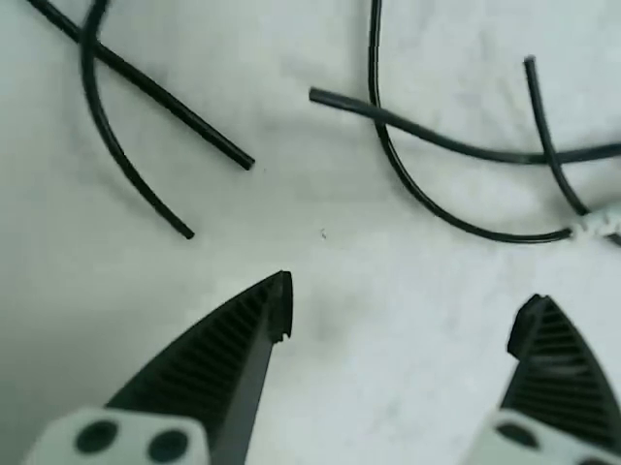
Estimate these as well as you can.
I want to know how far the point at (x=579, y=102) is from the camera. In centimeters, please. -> roughly 14.9 cm
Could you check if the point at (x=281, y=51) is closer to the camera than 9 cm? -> no
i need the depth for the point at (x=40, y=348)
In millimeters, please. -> roughly 149 mm
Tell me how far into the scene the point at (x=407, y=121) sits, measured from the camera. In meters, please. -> roughly 0.133 m
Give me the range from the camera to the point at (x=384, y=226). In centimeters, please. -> roughly 15.1 cm
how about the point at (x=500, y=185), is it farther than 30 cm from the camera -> no
